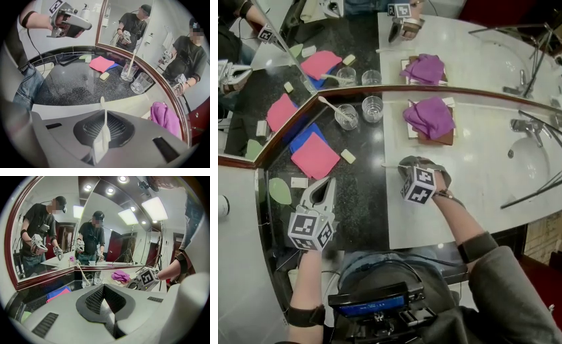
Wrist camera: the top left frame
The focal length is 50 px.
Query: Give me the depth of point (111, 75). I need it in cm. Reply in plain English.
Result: The distance between the lens and point (111, 75) is 29.7 centimeters.
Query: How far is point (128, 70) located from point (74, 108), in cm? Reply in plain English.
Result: The segment joining point (128, 70) and point (74, 108) has a length of 30.0 centimeters.
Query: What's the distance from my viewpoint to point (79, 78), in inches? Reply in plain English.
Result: Relative to the camera, point (79, 78) sits at a depth of 9.4 inches.
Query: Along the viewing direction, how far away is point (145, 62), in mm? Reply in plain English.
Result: The range from the camera to point (145, 62) is 234 millimeters.
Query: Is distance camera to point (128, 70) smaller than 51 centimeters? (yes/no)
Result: Yes.
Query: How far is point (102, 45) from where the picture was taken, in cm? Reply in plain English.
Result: Relative to the camera, point (102, 45) sits at a depth of 38.5 centimeters.
